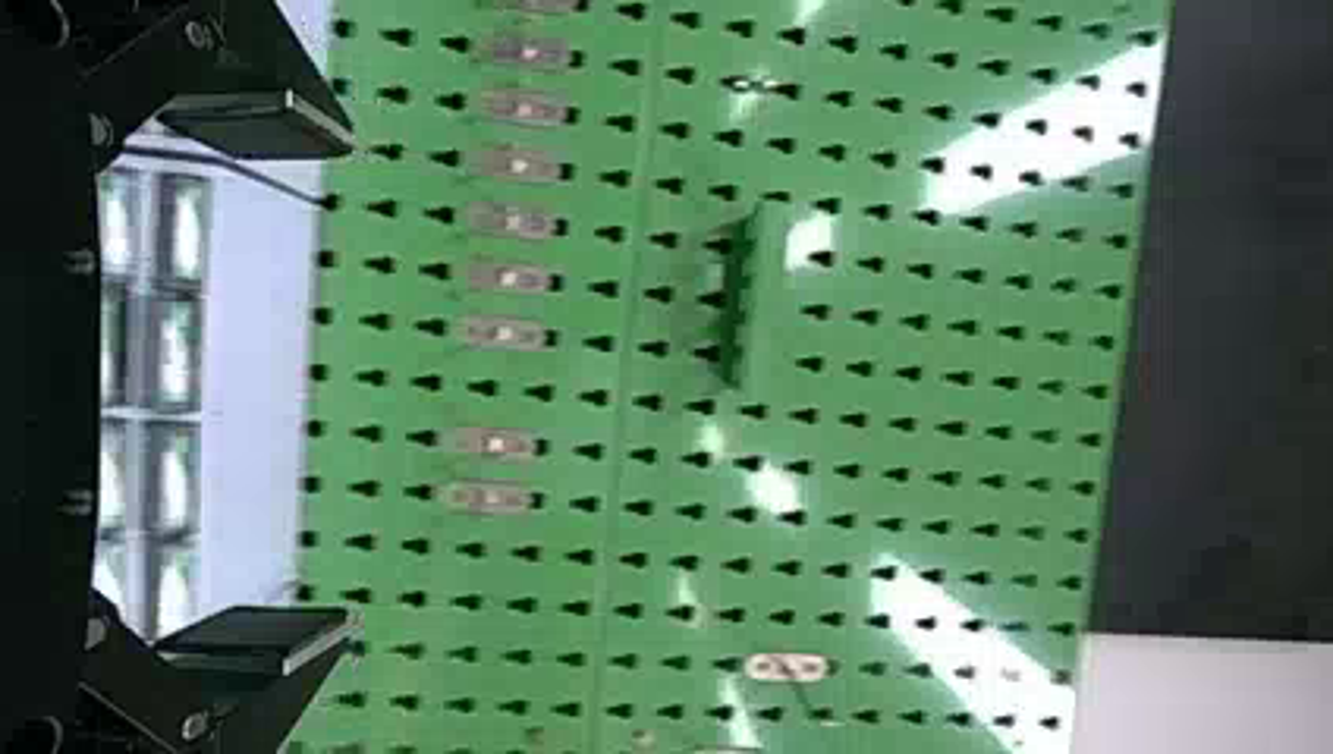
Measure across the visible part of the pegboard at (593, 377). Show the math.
Physical size ≈ 76.6 cm
Edge pixels: (312, 377), (1114, 377)
Size in pixels = 1114 - 312 = 802 px
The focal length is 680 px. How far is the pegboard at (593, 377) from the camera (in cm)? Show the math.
Distance = focal length · physical size / size in pixels = 680 · 76.6 / 802 = 64.9 cm
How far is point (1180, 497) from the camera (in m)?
0.764
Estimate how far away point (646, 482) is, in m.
0.633
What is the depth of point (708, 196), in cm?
62.0
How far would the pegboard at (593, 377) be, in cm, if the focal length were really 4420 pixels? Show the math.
Distance = focal length · physical size / size in pixels = 4420 · 76.6 / 802 = 422.2 cm
